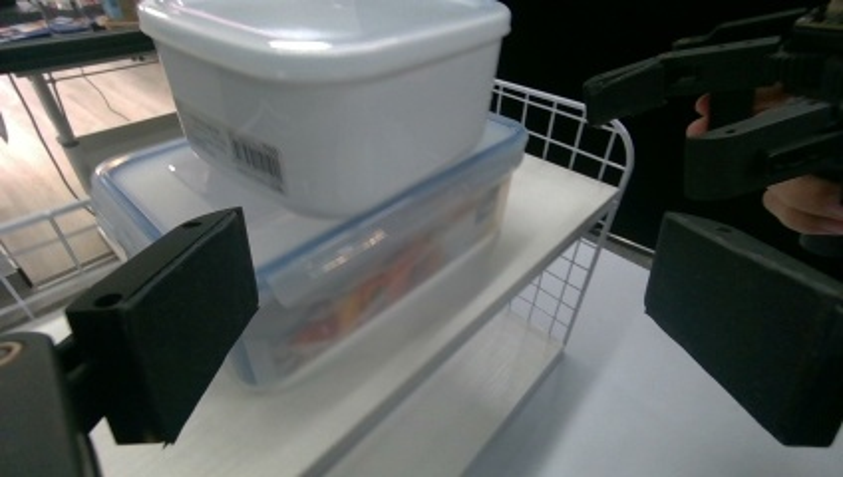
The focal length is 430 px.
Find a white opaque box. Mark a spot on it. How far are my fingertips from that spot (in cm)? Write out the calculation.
Where the fingertips would meet: at (460, 246), depth: about 11.2 cm
White opaque box: at (333, 90), depth: about 13.5 cm
Forward = object depth - fingertip depth = 13.5 - 11.2 = 2.3 cm
Right of the fingertips: about -3.8 cm
Down from the fingertips: about -4.8 cm
Straight-line distance = sqrt(forward^2 + right^2 + down^2) = sqrt(2.3^2 + (-3.8)^2 + (-4.8)^2) = 6.5 cm
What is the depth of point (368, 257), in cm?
17.9
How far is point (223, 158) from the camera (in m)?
0.176
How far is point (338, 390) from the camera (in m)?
0.184
